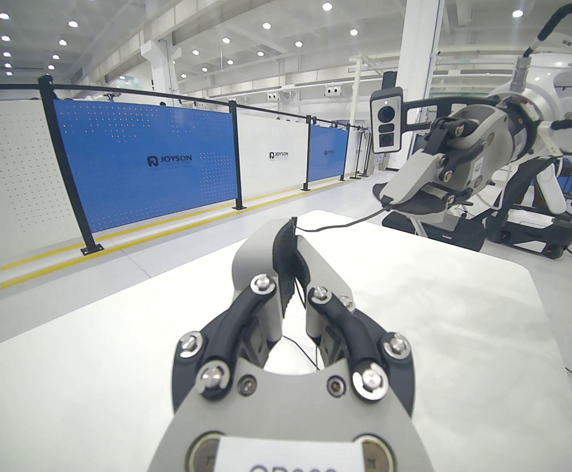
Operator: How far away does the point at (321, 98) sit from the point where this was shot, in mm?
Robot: About 5104 millimetres
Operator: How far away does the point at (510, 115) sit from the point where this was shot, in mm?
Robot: About 177 millimetres
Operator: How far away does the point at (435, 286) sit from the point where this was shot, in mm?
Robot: About 388 millimetres
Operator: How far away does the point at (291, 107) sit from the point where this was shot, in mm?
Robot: About 5271 millimetres
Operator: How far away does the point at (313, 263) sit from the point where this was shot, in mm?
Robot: About 104 millimetres
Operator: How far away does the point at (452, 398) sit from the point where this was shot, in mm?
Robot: About 212 millimetres
